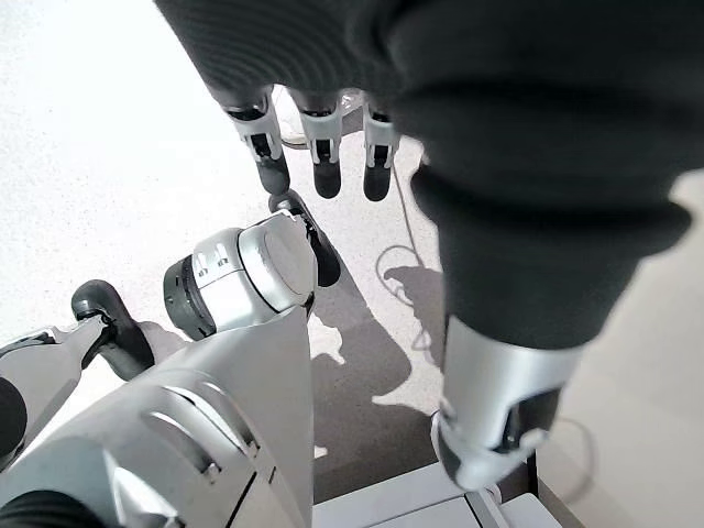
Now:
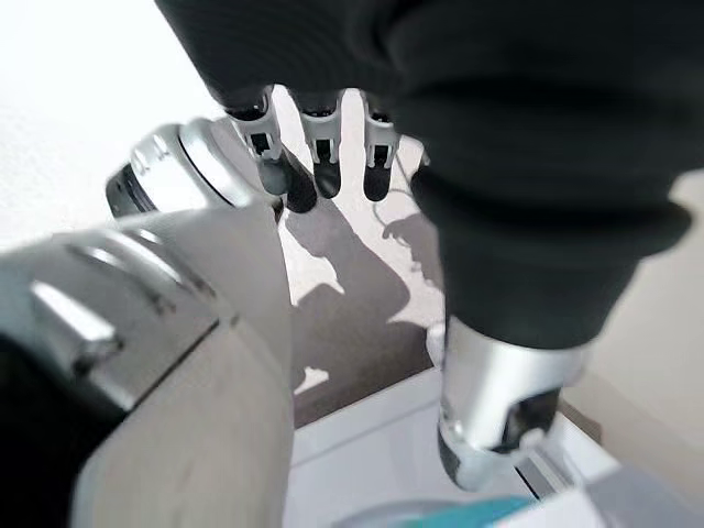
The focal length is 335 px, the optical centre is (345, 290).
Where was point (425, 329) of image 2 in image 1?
[431, 415]
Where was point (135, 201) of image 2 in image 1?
[189, 297]
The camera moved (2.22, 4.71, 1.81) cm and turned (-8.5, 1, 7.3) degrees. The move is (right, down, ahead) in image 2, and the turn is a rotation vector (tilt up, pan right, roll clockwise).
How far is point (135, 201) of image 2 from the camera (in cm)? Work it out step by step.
In image 1: (189, 297)
Lens distortion: small
Without the rotation = (189, 297) rotated by (8.5, -1, -7.3) degrees = (180, 268)
Disparity in y = 268 - 201 = 67 px
Pixels from centre = 268 - 290 = -22 px
Depth = (focal length * move down - pixels from centre * move ahead) / disparity = (335 * 4.71 - (-22) * 1.81) / 67 = (1577.85 - (-39.82)) / 67 = 1617.67 / 67 = 24.1 cm
